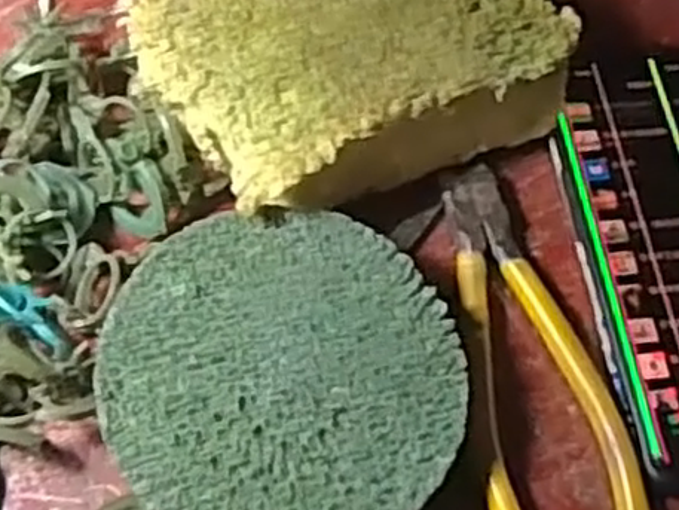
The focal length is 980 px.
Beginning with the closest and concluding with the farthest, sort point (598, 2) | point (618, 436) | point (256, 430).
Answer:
point (256, 430), point (618, 436), point (598, 2)

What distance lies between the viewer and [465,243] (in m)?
0.344

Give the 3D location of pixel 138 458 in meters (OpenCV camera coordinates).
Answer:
(-0.058, 0.059, 0.278)

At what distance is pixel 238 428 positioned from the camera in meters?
0.287

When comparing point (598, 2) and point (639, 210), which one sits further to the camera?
point (598, 2)

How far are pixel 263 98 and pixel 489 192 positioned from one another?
9.0cm

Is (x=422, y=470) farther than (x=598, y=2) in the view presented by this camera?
No

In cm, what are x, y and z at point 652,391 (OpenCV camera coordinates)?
(10.0, 4.4, 32.7)

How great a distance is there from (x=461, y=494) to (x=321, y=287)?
0.253 feet

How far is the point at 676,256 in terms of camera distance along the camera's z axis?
13.77 inches

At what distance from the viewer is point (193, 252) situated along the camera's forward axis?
308mm

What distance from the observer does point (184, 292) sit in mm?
301

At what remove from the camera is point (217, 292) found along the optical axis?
30.3 cm

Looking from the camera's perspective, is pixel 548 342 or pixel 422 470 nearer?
pixel 422 470

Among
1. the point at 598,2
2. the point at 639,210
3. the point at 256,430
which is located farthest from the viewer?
the point at 598,2

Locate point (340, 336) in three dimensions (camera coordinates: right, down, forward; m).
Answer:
(0.000, 0.025, 0.303)

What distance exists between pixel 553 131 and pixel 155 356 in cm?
17.1

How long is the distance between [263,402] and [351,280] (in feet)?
0.160

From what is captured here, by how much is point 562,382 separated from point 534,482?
0.036 metres

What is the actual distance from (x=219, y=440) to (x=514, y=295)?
117 millimetres

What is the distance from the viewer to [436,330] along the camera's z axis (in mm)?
308

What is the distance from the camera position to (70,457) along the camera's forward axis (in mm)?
303

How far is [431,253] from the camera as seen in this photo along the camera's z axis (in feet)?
1.150
